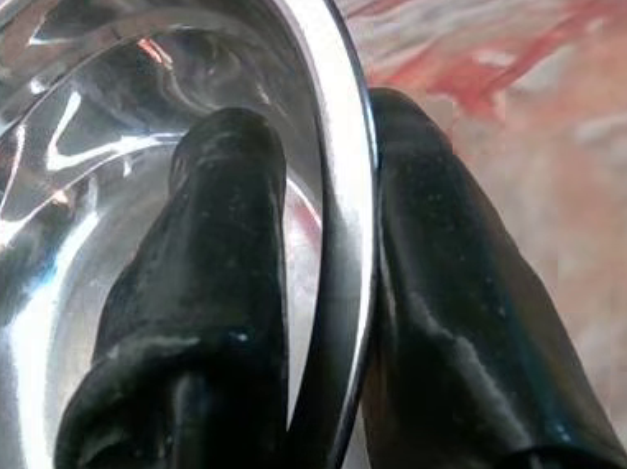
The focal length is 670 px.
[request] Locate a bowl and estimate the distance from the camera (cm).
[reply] (15, 269), 16 centimeters
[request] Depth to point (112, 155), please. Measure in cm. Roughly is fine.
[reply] 15 centimeters
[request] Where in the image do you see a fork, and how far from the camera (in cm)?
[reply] No fork in view, so I can't say.
